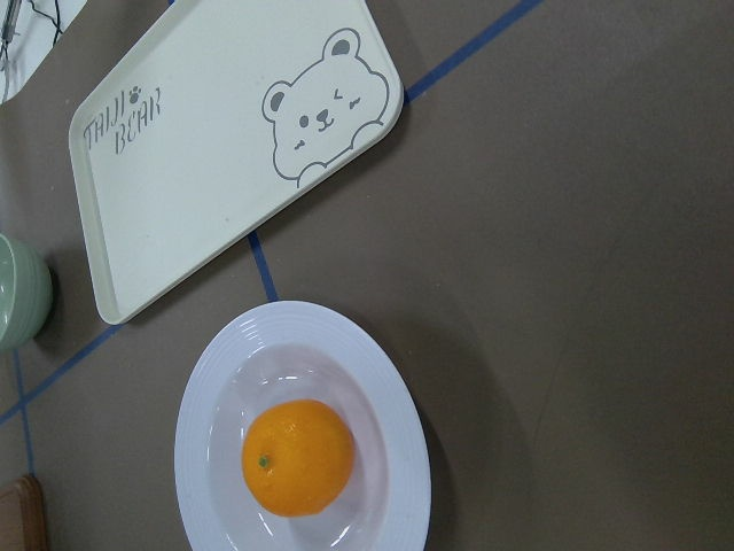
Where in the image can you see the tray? <207, 172>
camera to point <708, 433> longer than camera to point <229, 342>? No.
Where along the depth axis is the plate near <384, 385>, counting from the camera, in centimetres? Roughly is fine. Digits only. 32
